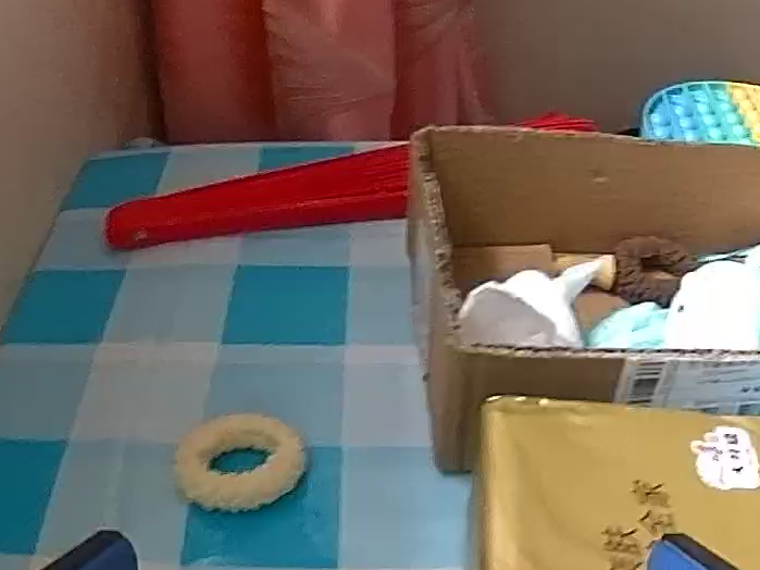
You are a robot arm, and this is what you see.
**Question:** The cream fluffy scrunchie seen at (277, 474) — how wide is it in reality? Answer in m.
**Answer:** Just about 0.048 m.

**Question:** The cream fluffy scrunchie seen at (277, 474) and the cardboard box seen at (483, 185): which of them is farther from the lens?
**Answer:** The cardboard box is the more distant one.

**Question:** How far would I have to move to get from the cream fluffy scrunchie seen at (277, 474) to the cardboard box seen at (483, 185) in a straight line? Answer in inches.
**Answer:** It comes to 6.4 in.

